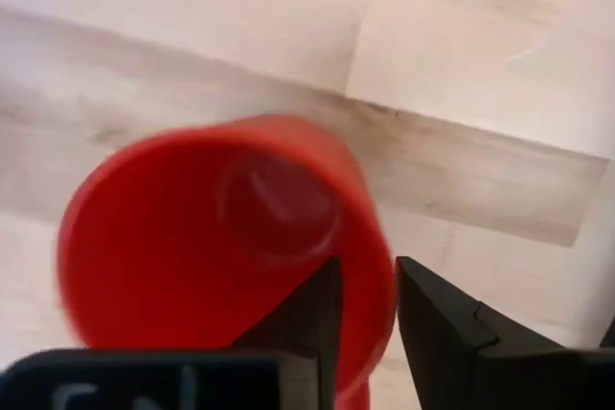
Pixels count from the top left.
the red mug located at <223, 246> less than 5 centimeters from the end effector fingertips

nope

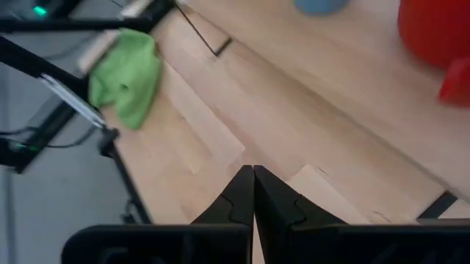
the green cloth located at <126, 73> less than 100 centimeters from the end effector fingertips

yep

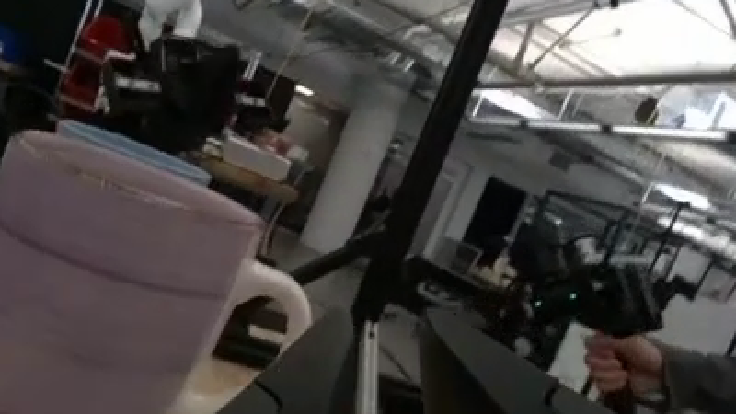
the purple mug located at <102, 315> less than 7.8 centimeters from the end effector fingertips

nope

